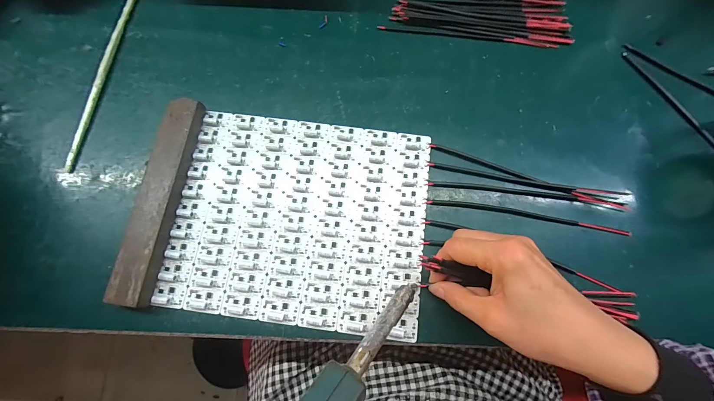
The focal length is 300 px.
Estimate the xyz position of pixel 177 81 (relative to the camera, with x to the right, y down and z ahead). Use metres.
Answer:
(-0.199, -0.132, 0.334)

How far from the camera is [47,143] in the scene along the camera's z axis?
31.4 centimetres

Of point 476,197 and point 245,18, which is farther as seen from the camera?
point 245,18

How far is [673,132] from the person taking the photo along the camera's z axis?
311 mm

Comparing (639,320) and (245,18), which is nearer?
(639,320)

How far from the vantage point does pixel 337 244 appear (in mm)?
283

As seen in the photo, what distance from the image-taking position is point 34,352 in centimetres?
81.7

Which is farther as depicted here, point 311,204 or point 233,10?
point 233,10

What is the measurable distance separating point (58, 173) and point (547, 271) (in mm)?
443

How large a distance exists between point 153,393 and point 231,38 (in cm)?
99.7

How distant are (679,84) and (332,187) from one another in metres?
0.392

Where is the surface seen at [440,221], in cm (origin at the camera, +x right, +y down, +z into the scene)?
(8.0, 2.0, 28.8)

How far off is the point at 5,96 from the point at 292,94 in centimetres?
31.1

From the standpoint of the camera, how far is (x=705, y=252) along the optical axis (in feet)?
0.917

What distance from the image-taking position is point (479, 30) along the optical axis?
34.7 cm

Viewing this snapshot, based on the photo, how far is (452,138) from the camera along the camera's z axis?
0.314m

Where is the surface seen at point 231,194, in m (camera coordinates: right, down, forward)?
(-0.123, -0.006, 0.296)

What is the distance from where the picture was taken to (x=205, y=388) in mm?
847

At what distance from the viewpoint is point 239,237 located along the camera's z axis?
286 millimetres

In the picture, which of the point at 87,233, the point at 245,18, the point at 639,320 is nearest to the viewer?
the point at 639,320

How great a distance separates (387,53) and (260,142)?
0.577 feet

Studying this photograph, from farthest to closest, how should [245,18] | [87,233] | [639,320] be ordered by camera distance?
[245,18], [87,233], [639,320]

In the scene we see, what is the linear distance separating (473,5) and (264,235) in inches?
13.85
